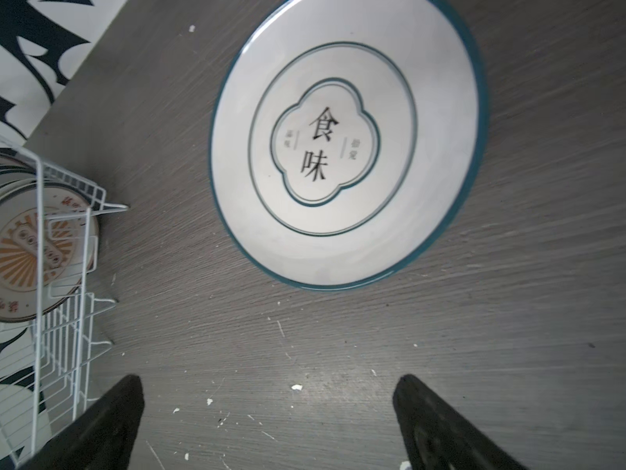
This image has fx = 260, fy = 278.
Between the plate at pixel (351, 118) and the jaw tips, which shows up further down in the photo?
the jaw tips
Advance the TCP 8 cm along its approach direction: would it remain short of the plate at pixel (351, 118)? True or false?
true
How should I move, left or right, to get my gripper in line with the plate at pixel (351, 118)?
right
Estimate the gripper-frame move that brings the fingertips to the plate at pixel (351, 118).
right by 5.7 cm, up by 7.4 cm, forward by 15.5 cm
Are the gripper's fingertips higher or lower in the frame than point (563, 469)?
higher
